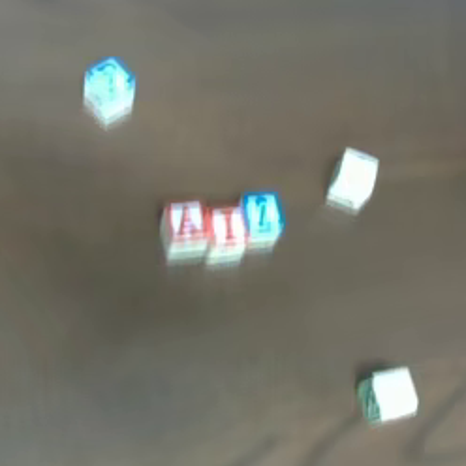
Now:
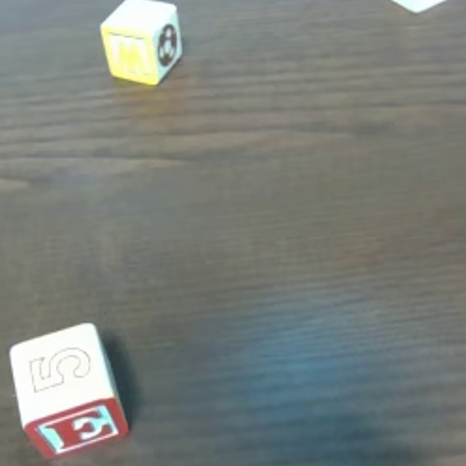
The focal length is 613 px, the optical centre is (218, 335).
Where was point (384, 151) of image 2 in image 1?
[72, 260]
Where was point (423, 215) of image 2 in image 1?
[92, 313]
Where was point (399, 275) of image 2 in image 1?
[74, 359]
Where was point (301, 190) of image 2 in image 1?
[17, 294]
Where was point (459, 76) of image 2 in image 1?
[129, 190]
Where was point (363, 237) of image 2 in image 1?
[54, 332]
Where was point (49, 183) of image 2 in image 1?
out of view
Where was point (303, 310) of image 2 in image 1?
[16, 387]
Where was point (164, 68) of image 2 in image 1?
out of view
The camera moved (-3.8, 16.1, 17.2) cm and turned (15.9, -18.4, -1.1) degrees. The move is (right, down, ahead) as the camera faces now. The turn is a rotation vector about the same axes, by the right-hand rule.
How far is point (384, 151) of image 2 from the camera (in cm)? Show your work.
Match in image 1: (72, 260)
Lens distortion: small
Corrected for the turn = (72, 260) rotated by (-15.9, 18.4, 1.1) degrees = (272, 432)
Shift in y = 432 − 151 = 281 px
Pixels from centre = 432 − 335 = 97 px
Depth = (focal length × move down − pixels from centre × move ahead) ÷ shift = (613 × 16.1 − 97 × 17.2) ÷ 281 = (9869.3 − 1668.4) ÷ 281 = 8200.9 ÷ 281 = 29.2 cm
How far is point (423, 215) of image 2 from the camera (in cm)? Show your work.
Match in image 1: (92, 313)
Lens distortion: small
Corrected for the turn = (92, 313) rotated by (-15.9, 18.4, 1.1) degrees = (290, 486)
Shift in y = 486 − 215 = 271 px
Pixels from centre = 486 − 335 = 151 px
Depth = (focal length × move down − pixels from centre × move ahead) ÷ shift = (613 × 16.1 − 151 × 17.2) ÷ 271 = (9869.3 − 2597.2) ÷ 271 = 7272.1 ÷ 271 = 26.8 cm
